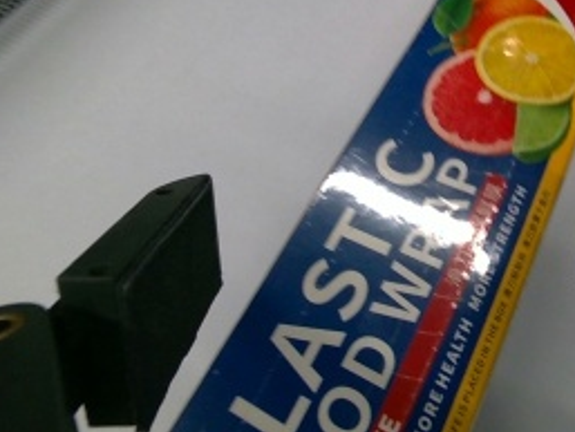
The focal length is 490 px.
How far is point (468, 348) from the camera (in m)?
0.10
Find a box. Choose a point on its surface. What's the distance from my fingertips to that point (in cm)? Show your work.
Where the fingertips would meet: at (397, 202), depth ≈ 11.2 cm
Box: at (361, 348), depth ≈ 9.7 cm
Ahead = object depth - fingertip depth = 9.7 - 11.2 = -1.5 cm
Right of the fingertips ≈ -0.8 cm
Down from the fingertips ≈ 2.8 cm
Total distance = √(ahead² + right² + down²) = √((-1.5)² + (-0.8)² + 2.8²) = 3.3 cm
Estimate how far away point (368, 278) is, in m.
0.10
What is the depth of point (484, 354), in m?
0.10
